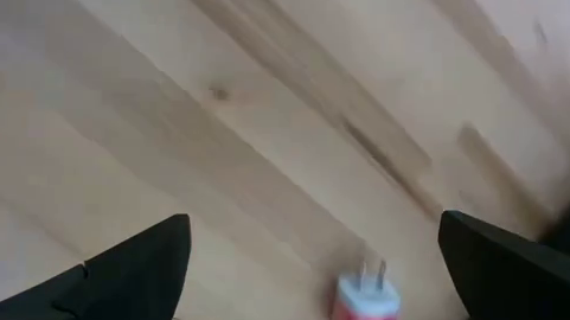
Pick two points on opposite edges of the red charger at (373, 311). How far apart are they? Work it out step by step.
Actual size ≈ 3.2 cm
Edge pixels: (335, 305), (397, 315)
Size in the image = √((397 − 335)² + (315 − 305)²) = 63 px
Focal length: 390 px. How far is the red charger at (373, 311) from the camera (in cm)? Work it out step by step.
Distance from the camera = focal length × actual size / size in the image = 390 × 3.2 / 63 = 19.8 cm
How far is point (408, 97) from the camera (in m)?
0.199
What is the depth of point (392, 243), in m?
0.218
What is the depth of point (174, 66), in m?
0.172
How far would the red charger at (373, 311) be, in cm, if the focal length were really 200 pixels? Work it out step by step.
Distance from the camera = focal length × actual size / size in the image = 200 × 3.2 / 63 = 10.2 cm
